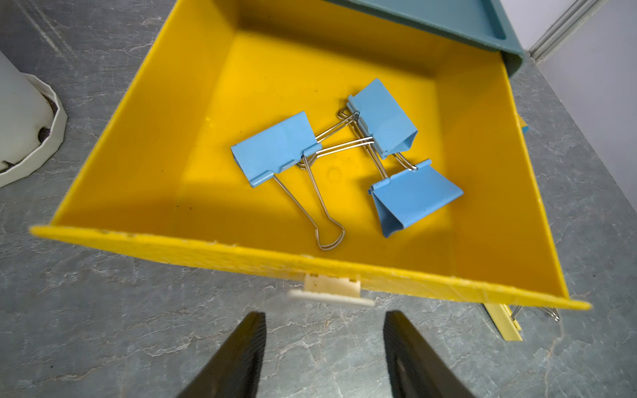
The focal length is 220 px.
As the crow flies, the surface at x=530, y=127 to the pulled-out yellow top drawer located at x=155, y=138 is 25.5 in.
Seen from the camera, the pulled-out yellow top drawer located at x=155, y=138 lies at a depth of 4.3 in.
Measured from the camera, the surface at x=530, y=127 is 18.6 in away.
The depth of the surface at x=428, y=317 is 10.9 in.
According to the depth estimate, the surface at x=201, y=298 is 9.5 in from the camera.
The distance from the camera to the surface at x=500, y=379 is 10.4 in.
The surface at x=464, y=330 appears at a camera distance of 11.0 in.
